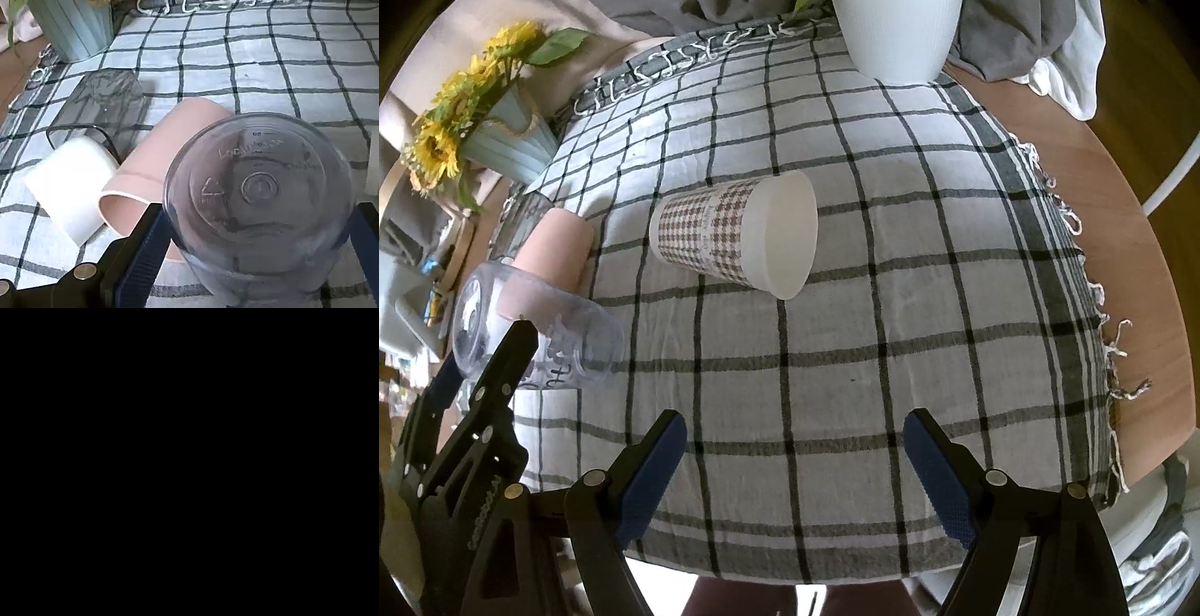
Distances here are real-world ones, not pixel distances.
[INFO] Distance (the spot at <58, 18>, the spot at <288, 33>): 0.310 m.
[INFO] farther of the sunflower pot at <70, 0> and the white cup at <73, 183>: The sunflower pot.
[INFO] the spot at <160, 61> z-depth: 0.392 m.
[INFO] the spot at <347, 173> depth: 0.102 m.
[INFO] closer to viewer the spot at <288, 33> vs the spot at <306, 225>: The spot at <306, 225>.
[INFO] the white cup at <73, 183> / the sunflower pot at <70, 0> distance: 0.274 m.
